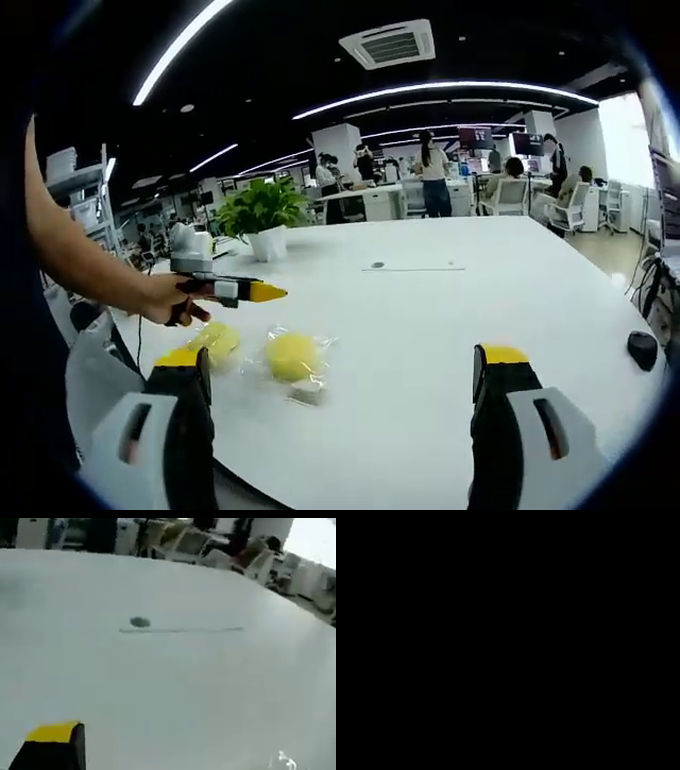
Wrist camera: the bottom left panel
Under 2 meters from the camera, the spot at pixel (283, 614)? Yes.
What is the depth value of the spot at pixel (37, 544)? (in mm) 2449
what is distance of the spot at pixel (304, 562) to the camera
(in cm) 379.5
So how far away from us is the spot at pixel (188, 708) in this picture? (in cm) 29.0
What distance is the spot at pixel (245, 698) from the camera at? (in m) 0.323
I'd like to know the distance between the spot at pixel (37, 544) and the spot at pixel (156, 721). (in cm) 299.6
